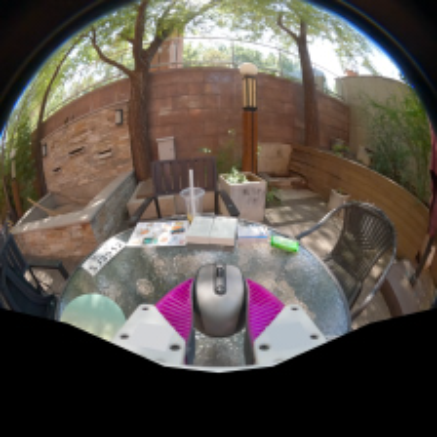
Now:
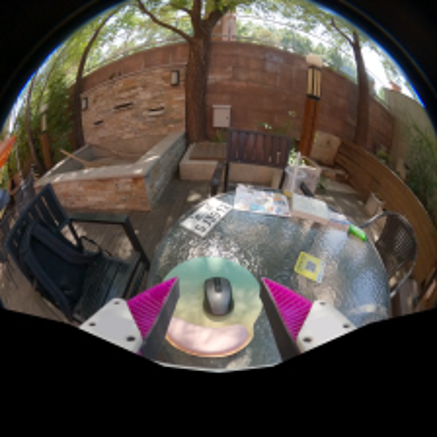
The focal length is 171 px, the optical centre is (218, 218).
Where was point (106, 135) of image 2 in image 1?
[64, 182]
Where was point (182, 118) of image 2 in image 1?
[129, 157]
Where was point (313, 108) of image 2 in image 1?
[250, 120]
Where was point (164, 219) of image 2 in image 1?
hidden
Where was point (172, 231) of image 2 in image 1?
[74, 272]
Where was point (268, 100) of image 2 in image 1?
[210, 124]
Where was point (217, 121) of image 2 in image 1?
[162, 155]
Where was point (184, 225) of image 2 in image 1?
[83, 266]
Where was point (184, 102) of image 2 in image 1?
[129, 140]
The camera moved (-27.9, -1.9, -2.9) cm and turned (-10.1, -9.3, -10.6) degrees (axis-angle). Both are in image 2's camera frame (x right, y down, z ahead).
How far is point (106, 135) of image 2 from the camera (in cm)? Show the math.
Match in image 1: (64, 182)
Lens distortion: too large to triangulate
Estimated depth ≈ 276.5 cm
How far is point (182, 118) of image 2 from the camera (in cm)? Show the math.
Match in image 1: (129, 157)
Lens distortion: too large to triangulate
Estimated depth ≈ 269.7 cm
